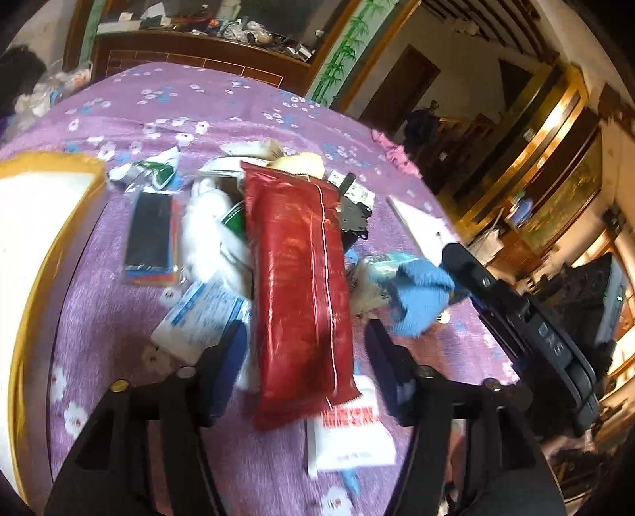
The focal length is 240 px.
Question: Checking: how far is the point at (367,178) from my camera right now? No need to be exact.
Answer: Roughly 42 cm.

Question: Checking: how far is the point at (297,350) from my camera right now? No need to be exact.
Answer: Roughly 13 cm.

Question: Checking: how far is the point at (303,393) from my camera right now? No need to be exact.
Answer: Roughly 12 cm.

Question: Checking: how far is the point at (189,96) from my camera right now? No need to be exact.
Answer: Roughly 35 cm.

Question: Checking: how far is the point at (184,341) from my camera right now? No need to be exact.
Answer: Roughly 14 cm.

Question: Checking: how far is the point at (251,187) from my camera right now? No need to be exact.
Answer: Roughly 15 cm.

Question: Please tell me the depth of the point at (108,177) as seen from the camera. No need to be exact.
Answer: Roughly 18 cm.

